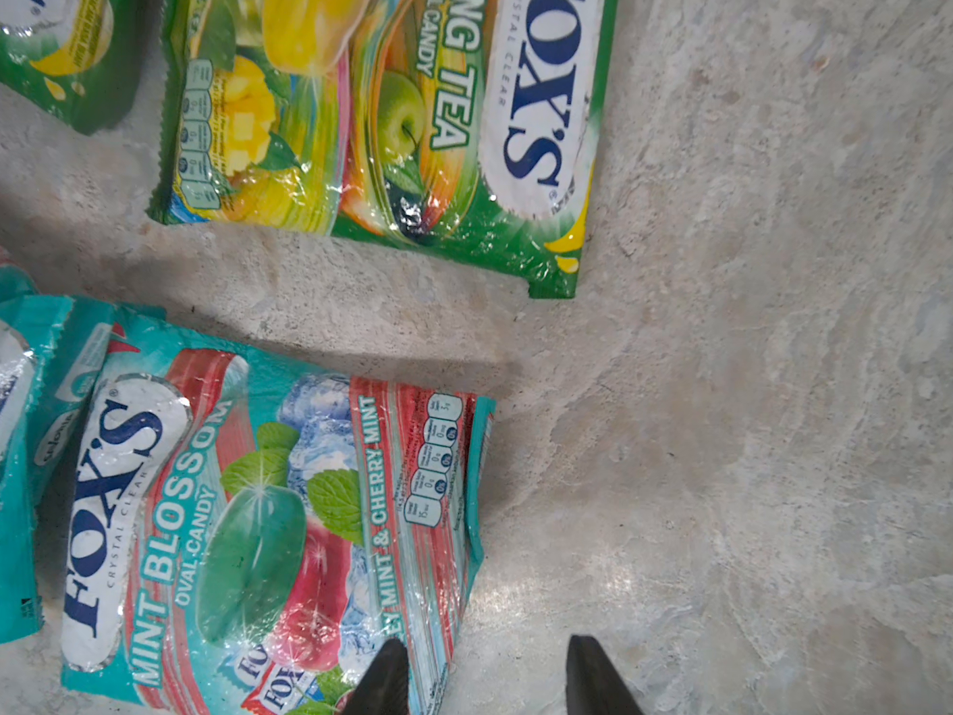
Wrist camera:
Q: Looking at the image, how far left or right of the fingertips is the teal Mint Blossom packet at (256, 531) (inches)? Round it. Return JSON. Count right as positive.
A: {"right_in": -3}
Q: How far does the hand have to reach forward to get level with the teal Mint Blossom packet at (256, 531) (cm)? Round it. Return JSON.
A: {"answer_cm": 6}
